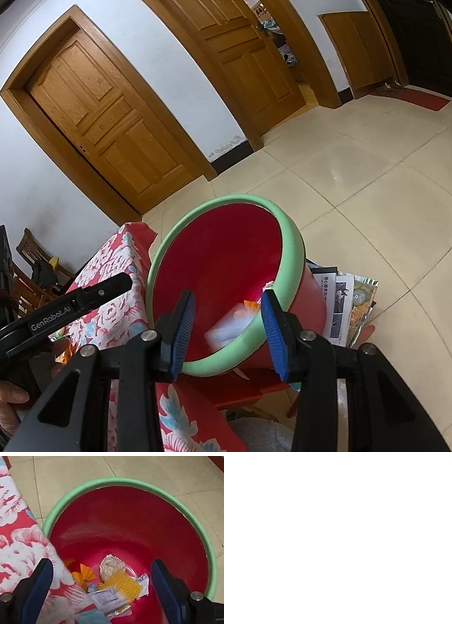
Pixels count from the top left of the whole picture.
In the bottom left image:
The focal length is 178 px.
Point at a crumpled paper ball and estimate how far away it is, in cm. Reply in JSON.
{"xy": [111, 566], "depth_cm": 41.8}
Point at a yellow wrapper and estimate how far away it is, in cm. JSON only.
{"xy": [125, 583], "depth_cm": 38.1}
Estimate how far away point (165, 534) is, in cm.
32.1
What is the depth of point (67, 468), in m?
1.12
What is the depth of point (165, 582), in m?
0.09
